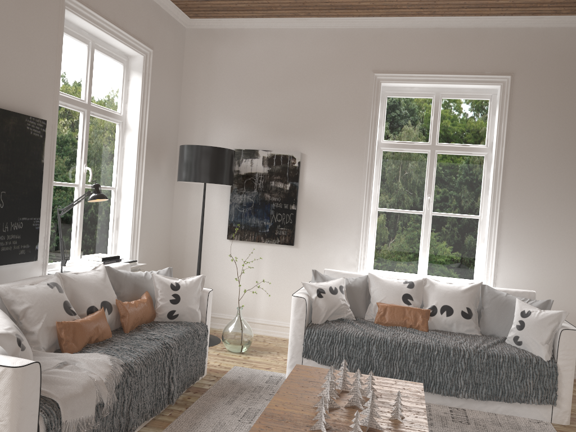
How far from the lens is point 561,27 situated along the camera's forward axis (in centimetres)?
432

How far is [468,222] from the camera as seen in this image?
470 cm

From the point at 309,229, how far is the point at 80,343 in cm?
259

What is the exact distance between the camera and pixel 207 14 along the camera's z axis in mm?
4876

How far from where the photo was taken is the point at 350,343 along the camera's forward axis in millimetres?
3573

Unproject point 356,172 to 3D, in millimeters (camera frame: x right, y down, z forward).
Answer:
(648, -413, 4727)

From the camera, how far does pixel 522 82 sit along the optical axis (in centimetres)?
439

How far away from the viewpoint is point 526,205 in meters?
4.39

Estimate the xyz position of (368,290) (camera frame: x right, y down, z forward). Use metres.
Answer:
(0.66, 0.61, 4.11)

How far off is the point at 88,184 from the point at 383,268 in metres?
2.80

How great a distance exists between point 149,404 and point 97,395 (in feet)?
1.88

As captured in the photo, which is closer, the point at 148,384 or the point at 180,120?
the point at 148,384

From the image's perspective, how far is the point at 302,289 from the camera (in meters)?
3.95

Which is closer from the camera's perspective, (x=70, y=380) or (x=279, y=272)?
(x=70, y=380)

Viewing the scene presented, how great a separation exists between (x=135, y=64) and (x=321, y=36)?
1.76m

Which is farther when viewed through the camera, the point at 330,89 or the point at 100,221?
the point at 330,89

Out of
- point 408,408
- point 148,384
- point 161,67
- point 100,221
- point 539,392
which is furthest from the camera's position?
point 161,67

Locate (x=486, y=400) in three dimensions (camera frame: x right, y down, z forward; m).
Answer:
(1.33, 1.24, 3.35)

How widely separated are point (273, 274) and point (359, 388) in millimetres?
2417

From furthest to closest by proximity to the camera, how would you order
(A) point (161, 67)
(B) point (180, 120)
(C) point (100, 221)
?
(B) point (180, 120), (A) point (161, 67), (C) point (100, 221)

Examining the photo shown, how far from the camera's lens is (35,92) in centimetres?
314

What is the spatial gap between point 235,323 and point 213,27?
116 inches

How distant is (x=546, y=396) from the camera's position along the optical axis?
10.8 ft
